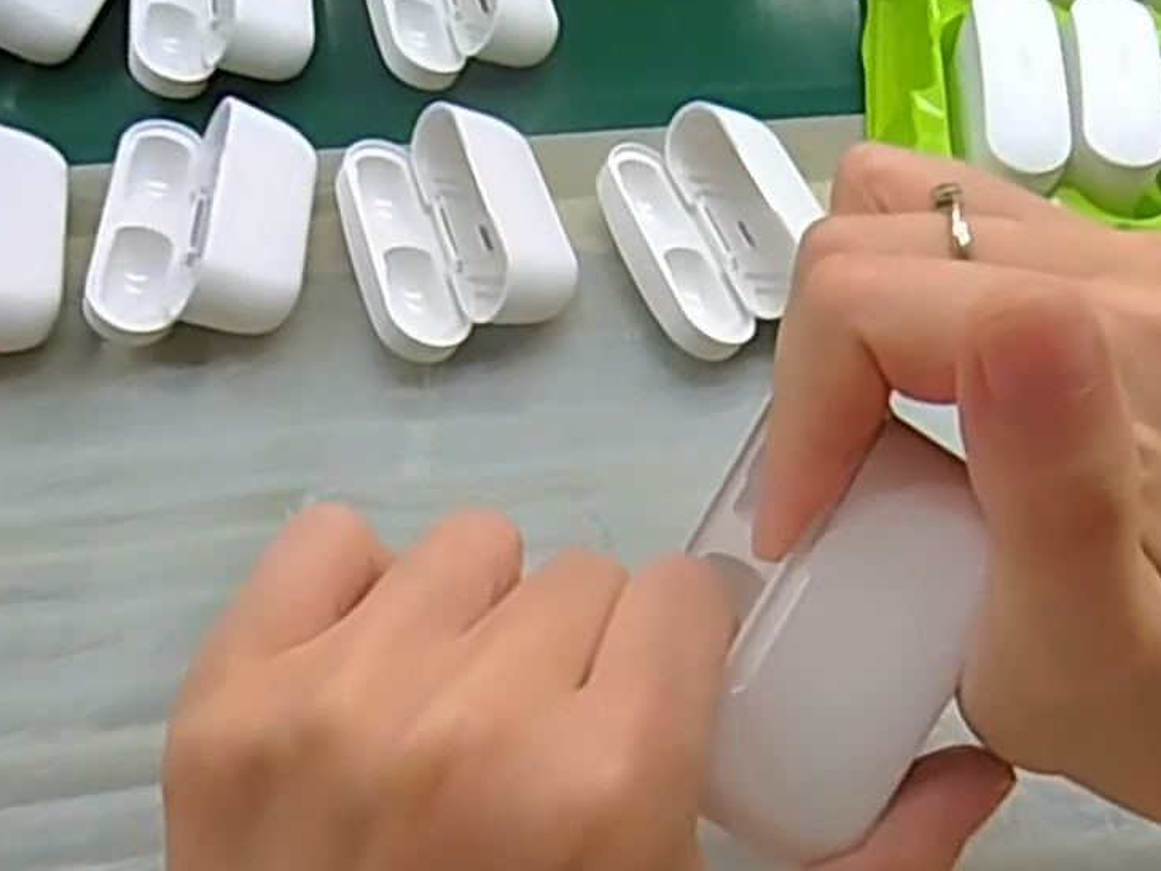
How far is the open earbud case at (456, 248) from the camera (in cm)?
31.4
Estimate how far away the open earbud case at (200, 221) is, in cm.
31.4
